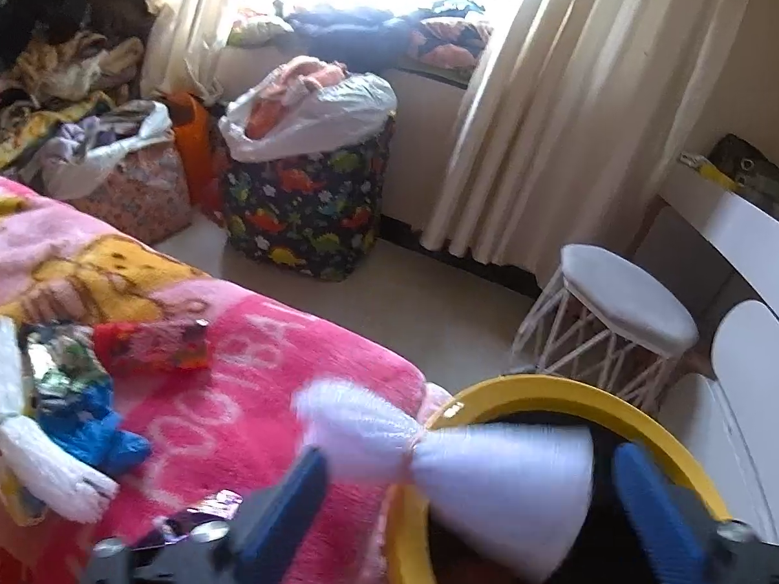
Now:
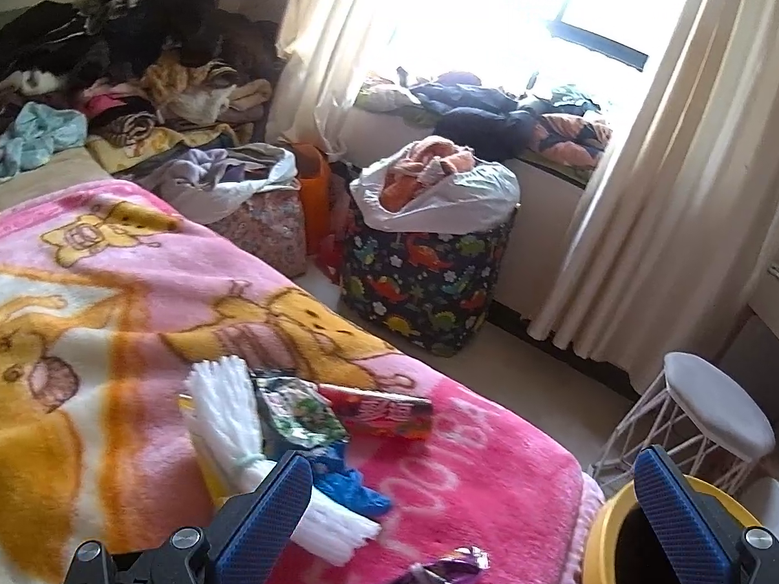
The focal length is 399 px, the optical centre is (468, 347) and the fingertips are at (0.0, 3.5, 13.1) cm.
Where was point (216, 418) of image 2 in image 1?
out of view
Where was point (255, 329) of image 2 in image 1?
[54, 285]
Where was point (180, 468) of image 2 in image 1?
out of view
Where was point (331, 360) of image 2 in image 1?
[123, 299]
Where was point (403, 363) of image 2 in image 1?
[204, 287]
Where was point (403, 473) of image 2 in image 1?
[177, 409]
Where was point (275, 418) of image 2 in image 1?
[37, 371]
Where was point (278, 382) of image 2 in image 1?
[51, 333]
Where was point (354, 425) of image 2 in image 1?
[126, 363]
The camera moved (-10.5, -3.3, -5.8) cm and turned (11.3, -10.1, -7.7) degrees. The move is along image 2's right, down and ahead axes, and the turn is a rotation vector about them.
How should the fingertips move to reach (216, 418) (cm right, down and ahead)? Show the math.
In image 1: out of view, so can't triangulate
Depth: about 18.0 cm
Right of the camera: about -13.5 cm
Down from the camera: about 3.8 cm
Offset = (right, down, depth) - fingertips = (-13.5, 3.8, 18.0) - (0.0, 3.5, 13.1) = (-13.5, 0.3, 4.9) cm
Between the fingers? no
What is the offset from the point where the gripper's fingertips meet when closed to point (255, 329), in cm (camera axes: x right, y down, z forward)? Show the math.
In image 1: (54, 285)
Lens distortion: too large to triangulate
Depth: about 29.9 cm
Right of the camera: about -17.8 cm
Down from the camera: about -1.5 cm
Offset = (right, down, depth) - fingertips = (-17.8, -1.5, 29.9) - (0.0, 3.5, 13.1) = (-17.8, -5.0, 16.8) cm
Between the fingers? no
